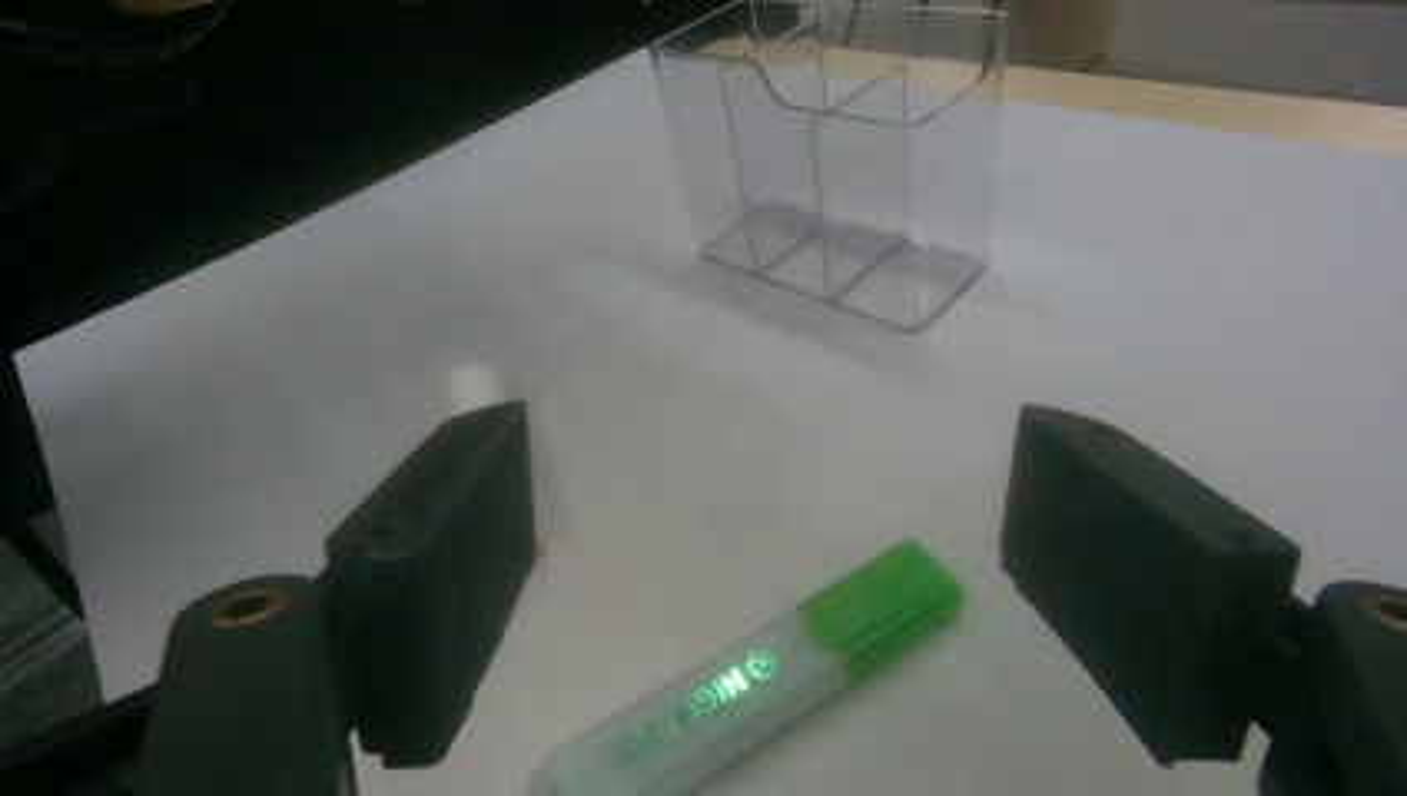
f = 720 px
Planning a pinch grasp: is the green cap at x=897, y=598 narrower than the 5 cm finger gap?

Yes

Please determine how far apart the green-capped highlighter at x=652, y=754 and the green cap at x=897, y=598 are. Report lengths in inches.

Roughly 2.9 in

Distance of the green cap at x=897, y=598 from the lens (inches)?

Roughly 7.5 in

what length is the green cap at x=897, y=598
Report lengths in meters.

Roughly 0.038 m

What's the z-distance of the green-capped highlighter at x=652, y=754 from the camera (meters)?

Roughly 0.172 m

